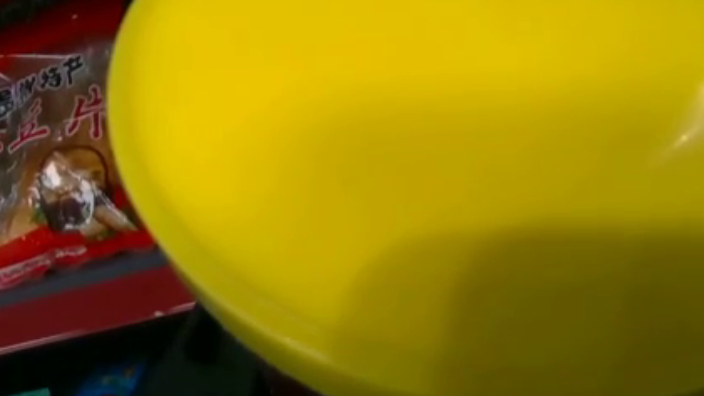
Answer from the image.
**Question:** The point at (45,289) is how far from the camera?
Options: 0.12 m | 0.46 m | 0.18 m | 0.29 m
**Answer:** 0.46 m

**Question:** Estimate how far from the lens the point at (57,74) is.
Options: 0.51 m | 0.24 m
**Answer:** 0.51 m

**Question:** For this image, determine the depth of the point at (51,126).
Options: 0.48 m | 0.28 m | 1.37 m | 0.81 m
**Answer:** 0.48 m

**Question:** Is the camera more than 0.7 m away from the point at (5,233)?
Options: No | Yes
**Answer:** No

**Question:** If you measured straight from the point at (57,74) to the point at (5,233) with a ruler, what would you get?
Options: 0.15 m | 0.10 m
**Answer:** 0.15 m

